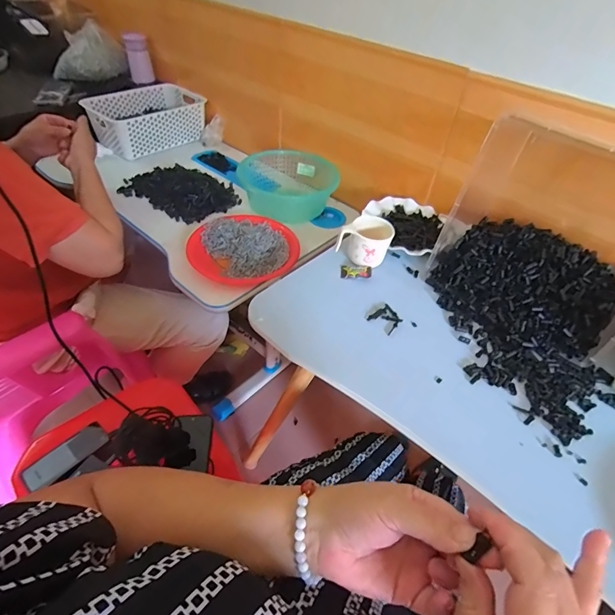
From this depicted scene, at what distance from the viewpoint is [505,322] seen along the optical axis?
0.626 meters

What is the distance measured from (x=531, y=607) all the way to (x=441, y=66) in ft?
2.520

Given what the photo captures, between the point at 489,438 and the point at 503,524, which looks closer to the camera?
the point at 503,524

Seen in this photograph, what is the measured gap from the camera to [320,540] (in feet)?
0.892

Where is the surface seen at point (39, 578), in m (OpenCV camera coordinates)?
(-0.141, 0.143, 0.199)

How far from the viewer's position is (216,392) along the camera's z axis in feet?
4.437

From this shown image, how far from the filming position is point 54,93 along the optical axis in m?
1.163

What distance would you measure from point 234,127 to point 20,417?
97.4 cm

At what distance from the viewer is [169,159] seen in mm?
1200

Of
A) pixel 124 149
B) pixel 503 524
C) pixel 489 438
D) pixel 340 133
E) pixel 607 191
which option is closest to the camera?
pixel 503 524

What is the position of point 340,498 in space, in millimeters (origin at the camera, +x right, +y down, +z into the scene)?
(25, 143, 283)

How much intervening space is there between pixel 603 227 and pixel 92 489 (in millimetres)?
805

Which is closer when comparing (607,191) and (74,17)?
(607,191)

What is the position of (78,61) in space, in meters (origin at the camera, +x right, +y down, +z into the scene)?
(-0.708, -0.760, 1.168)

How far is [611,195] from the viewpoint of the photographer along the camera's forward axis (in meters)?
0.600

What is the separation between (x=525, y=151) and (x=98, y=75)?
1.295 metres

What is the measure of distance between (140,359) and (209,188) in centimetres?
49.3

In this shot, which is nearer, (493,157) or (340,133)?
(493,157)

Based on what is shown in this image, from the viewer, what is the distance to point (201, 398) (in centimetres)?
131.7

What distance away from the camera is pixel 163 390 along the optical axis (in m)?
0.845

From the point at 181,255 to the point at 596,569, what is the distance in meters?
0.775

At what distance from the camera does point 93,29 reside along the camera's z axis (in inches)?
47.45

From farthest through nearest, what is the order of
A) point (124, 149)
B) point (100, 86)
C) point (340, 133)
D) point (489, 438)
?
point (100, 86) → point (124, 149) → point (340, 133) → point (489, 438)
